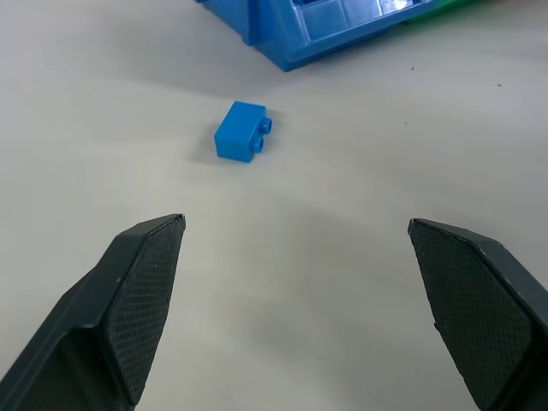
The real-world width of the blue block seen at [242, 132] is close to 2.6 centimeters.
